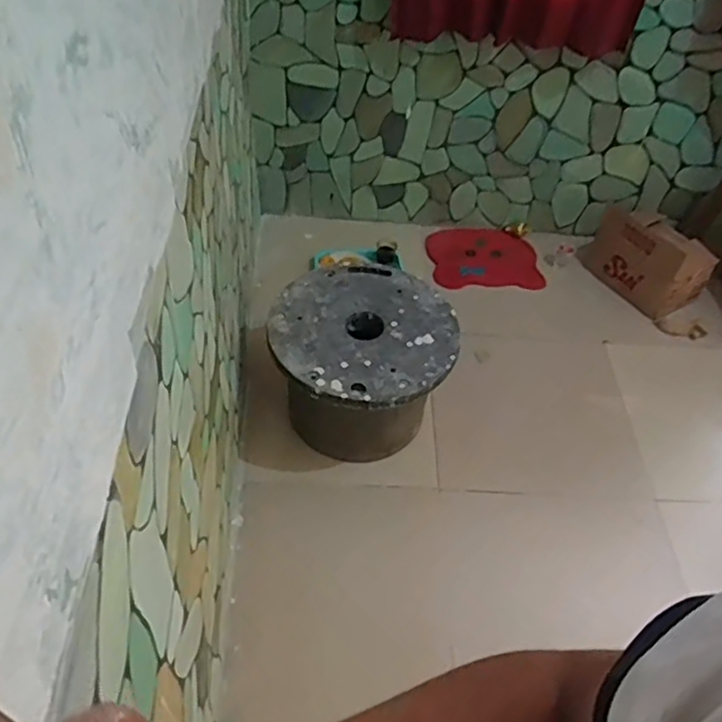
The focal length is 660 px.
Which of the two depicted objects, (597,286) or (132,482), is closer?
(132,482)

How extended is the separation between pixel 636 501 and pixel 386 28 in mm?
1520

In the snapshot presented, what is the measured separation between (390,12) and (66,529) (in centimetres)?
177.3

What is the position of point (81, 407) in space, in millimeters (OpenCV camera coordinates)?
(-221, 37, 518)

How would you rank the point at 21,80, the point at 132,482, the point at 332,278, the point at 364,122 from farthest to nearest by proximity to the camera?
the point at 364,122, the point at 332,278, the point at 132,482, the point at 21,80

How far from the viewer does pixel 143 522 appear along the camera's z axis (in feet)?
2.385

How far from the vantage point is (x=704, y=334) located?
2.298 m

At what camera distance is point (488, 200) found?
8.036ft

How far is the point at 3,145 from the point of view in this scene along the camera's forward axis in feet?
1.267

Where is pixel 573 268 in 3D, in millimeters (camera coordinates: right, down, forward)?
(772, -337, 2385)

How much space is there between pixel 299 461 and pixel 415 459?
33.5 centimetres

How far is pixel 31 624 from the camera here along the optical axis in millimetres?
431

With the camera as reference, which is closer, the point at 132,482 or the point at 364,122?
the point at 132,482

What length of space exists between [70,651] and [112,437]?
0.181 metres

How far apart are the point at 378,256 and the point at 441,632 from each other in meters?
1.258

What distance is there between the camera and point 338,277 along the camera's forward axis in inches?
70.78

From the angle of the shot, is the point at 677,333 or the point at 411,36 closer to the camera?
the point at 411,36

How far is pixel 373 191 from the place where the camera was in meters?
2.426

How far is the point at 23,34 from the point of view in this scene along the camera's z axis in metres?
0.407

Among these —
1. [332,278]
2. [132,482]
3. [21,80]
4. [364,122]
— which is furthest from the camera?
[364,122]

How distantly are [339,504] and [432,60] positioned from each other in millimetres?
1339

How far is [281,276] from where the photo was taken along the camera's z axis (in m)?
2.342

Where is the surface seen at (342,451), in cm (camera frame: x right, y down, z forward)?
(-5.3, 26.0, 187.1)
